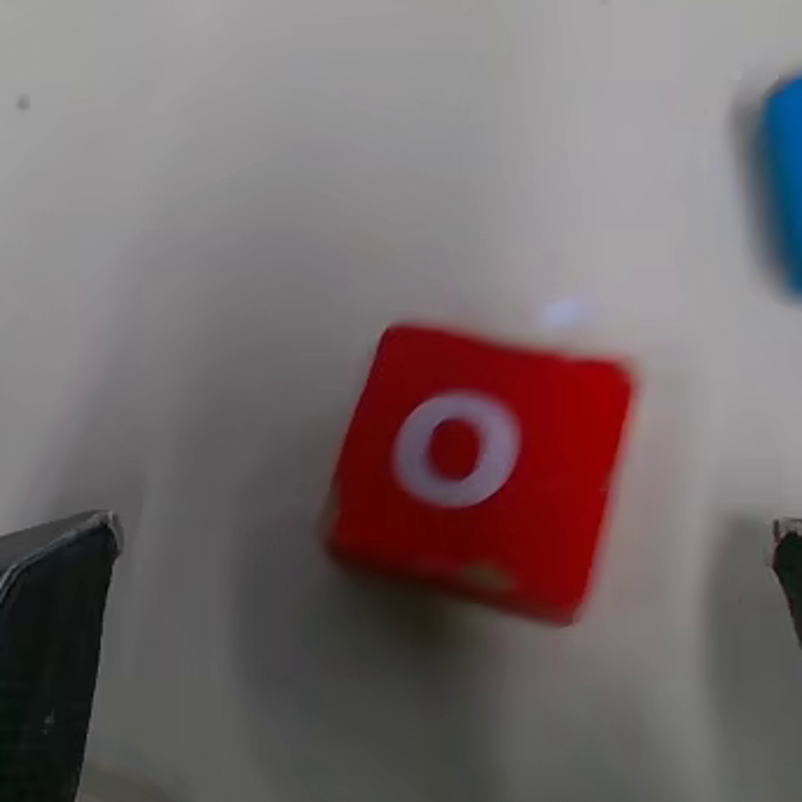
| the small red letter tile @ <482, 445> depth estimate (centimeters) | 10.1 |
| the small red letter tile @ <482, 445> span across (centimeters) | 2.9 |
